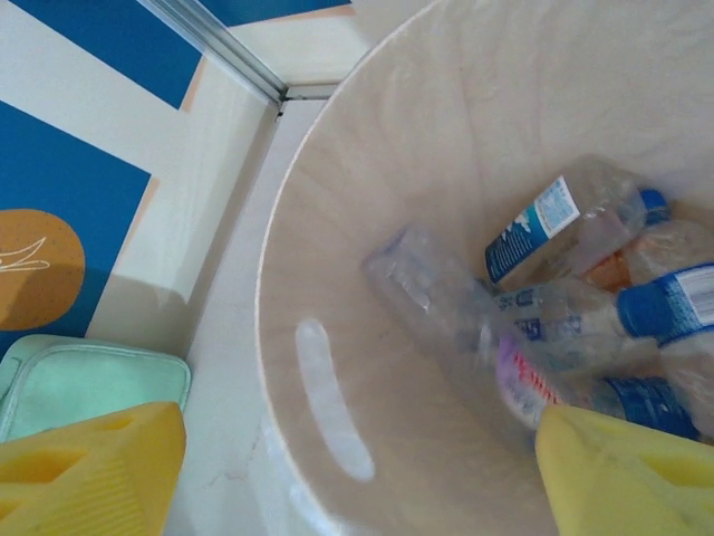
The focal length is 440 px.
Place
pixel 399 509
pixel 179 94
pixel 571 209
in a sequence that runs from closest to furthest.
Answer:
pixel 399 509 < pixel 571 209 < pixel 179 94

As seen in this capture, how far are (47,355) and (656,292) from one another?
60.7cm

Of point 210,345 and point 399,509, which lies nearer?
point 399,509

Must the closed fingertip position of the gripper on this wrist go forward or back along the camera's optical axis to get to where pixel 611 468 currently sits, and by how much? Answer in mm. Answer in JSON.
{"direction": "back", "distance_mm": 25}

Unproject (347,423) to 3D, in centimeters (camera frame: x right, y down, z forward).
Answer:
(-0.4, 8.0, 22.4)

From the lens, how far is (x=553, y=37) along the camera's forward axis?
0.722 ft

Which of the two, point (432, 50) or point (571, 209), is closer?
point (432, 50)

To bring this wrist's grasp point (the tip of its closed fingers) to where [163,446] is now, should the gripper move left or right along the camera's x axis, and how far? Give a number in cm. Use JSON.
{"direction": "left", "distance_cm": 3.9}

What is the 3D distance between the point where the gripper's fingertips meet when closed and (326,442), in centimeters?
11.6

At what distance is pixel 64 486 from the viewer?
0.198 feet

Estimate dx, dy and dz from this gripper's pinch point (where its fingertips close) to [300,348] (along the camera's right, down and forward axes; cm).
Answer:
(-3.0, 0.9, 13.5)

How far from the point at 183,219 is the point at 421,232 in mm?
530

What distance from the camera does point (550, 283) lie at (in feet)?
1.024

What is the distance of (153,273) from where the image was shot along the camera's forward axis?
701mm

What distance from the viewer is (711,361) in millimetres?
255

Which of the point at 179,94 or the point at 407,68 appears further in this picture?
the point at 179,94

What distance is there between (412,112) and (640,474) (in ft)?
0.739

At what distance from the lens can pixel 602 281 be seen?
321 millimetres

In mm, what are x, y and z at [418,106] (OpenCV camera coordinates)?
(37, -93, 253)

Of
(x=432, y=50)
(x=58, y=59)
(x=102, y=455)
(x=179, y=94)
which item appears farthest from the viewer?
(x=179, y=94)

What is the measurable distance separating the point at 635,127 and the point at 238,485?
57.8 cm

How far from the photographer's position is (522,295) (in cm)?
31.6

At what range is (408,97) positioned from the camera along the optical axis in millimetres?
246

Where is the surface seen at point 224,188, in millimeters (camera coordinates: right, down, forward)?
(-230, -141, 773)

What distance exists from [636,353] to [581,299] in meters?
0.048

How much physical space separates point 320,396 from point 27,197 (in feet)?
1.762

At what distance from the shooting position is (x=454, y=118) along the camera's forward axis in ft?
0.880
